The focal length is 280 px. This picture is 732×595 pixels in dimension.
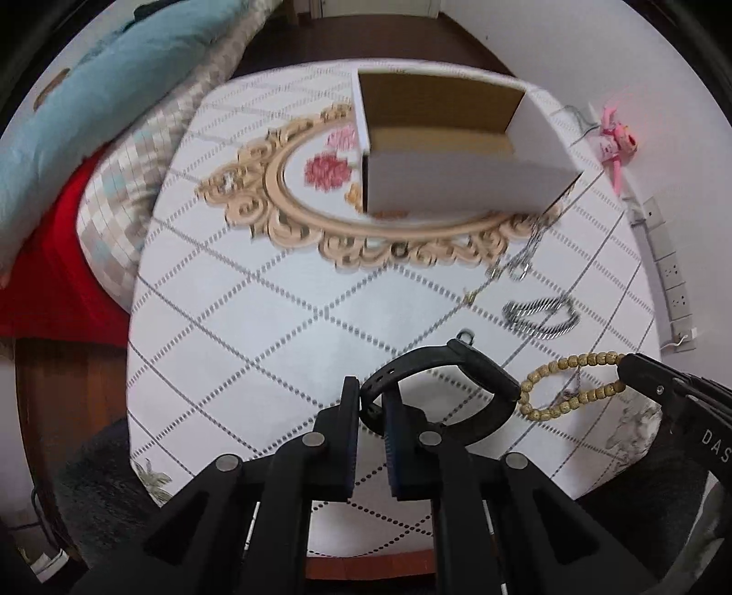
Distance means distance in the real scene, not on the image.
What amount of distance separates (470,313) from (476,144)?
18.3cm

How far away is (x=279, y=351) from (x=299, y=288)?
49 millimetres

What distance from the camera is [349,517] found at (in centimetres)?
16.4

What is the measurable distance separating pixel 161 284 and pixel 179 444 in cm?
14.0

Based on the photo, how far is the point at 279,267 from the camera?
0.207m

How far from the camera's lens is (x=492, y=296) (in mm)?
205

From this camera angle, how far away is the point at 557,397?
0.610ft

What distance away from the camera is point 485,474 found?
6.2cm

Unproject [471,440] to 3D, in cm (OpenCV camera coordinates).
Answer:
(5.1, 6.4, 12.1)

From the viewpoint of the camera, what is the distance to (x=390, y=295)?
203 mm

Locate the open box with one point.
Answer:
[457, 151]

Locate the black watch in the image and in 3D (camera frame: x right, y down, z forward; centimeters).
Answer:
(438, 389), at (5.0, 5.5, 18.8)

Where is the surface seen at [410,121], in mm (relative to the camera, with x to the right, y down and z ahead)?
(43, -194, 238)

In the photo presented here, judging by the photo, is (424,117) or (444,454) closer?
(444,454)

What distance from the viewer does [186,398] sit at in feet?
0.595

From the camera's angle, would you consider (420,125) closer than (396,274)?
No

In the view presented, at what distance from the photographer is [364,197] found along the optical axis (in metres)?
0.198

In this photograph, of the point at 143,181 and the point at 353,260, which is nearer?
the point at 353,260

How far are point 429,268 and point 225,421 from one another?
194 mm
